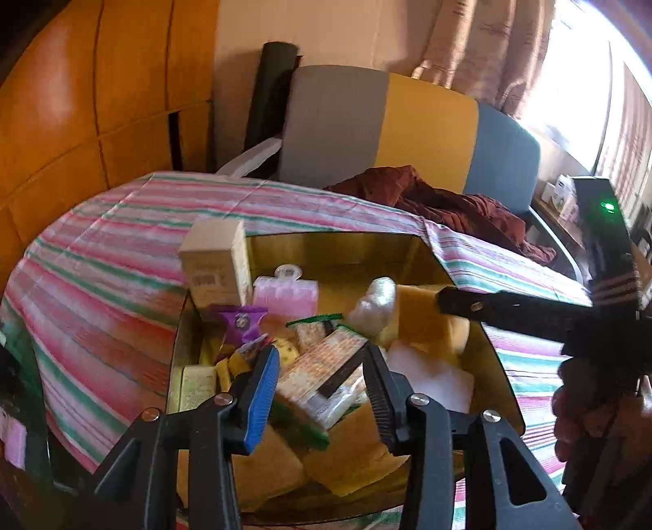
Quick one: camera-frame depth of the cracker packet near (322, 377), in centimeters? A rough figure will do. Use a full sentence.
From the viewpoint of this photo, the cracker packet near (322, 377) is 16 cm away.
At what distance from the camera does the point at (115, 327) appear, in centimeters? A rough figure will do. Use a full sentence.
The range from the camera to the point at (115, 327) is 22 cm.
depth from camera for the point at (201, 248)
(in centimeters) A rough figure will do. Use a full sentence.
The camera is separated from the point at (201, 248) by 18 cm.
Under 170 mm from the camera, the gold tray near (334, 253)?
No
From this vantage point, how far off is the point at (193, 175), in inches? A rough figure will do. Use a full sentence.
The point at (193, 175) lies at roughly 21 in from the camera.
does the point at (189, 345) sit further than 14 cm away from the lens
Yes
